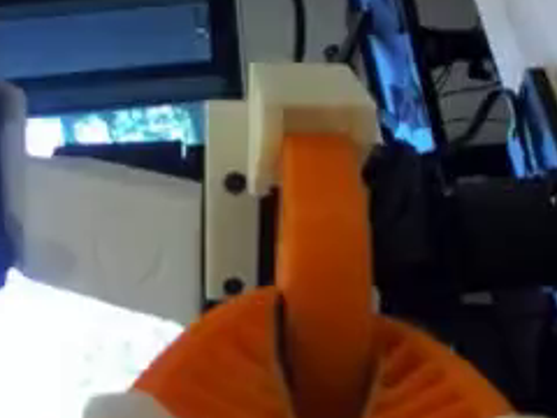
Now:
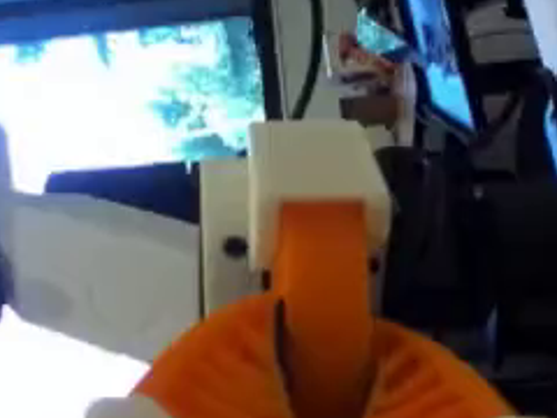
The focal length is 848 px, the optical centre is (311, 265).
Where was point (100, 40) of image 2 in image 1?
[74, 119]
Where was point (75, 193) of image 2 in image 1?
[82, 157]
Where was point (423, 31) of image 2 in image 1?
[391, 92]
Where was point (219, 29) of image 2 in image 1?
[191, 111]
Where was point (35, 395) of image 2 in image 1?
out of view
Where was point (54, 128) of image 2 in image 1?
hidden
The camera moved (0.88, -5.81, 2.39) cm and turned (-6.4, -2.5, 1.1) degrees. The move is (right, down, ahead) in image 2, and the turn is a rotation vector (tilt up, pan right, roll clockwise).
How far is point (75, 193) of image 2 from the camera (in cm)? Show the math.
In image 1: (82, 157)
Lens distortion: small
Without the rotation = (82, 157) rotated by (6.4, 2.5, -1.1) degrees = (114, 65)
Parallax in y = 65 - 193 = -128 px
Pixels from centre = 65 - 265 = -200 px
Depth = (focal length * move down - pixels from centre * move ahead) / parallax = (848 * (-5.81) - (-200) * 2.39) / (-128) = (-4926.88 - (-478)) / (-128) = -4448.88 / (-128) = 34.8 cm
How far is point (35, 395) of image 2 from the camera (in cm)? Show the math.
In image 1: out of view, so can't triangulate
Depth by eye ≈ 230.6 cm
